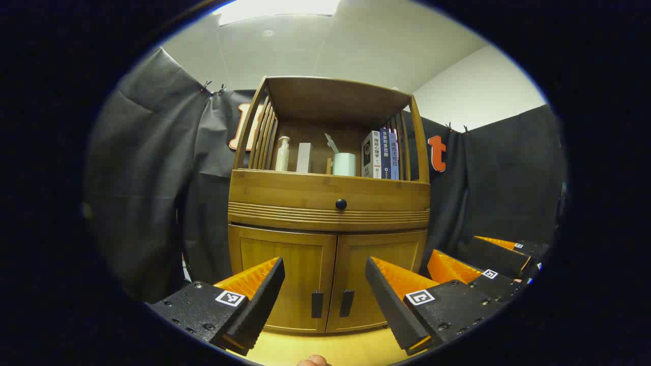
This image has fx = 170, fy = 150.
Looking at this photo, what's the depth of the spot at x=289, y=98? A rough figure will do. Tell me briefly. Close to 0.53 metres.
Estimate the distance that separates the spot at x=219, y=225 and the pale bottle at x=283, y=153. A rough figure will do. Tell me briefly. About 0.50 metres apart.
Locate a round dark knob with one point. x=341, y=205
